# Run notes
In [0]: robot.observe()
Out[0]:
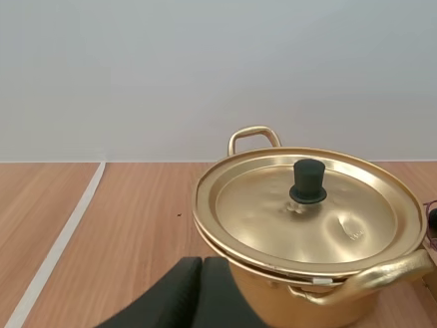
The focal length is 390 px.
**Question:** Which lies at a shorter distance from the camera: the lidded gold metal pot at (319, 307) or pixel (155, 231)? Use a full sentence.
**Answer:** Of the lidded gold metal pot at (319, 307) and pixel (155, 231), the one in front from the camera's view is the lidded gold metal pot at (319, 307).

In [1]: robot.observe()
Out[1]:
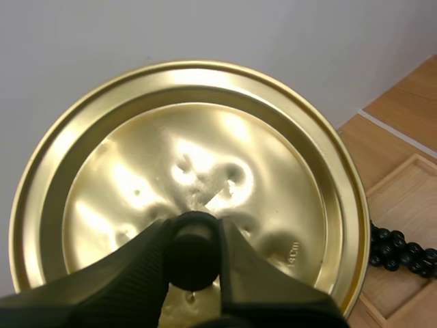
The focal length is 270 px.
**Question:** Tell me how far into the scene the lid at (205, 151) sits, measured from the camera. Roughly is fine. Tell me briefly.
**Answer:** The lid at (205, 151) sits 142 mm from the camera.

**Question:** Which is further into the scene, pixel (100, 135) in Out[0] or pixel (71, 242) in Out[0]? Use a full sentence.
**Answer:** Seen from the camera, of pixel (100, 135) in Out[0] and pixel (71, 242) in Out[0] the further one is pixel (100, 135) in Out[0].

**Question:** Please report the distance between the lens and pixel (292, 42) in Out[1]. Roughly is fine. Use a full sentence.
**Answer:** From the look of it, pixel (292, 42) in Out[1] is 355 mm from the camera.

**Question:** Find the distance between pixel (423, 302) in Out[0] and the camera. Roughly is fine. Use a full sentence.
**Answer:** The camera sees pixel (423, 302) in Out[0] at a depth of 284 mm.

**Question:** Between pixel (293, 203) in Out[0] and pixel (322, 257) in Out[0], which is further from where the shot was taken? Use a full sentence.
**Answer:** Between pixel (322, 257) in Out[0] and pixel (293, 203) in Out[0], the greater distance from the camera belongs to pixel (293, 203) in Out[0].

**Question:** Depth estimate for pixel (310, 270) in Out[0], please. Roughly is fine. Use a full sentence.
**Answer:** Pixel (310, 270) in Out[0] appears at a camera distance of 215 mm.

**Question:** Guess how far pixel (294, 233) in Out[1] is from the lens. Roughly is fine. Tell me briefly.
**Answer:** The depth of pixel (294, 233) in Out[1] is 141 mm.

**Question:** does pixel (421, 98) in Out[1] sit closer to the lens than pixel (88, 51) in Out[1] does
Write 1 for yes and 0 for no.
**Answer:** 0

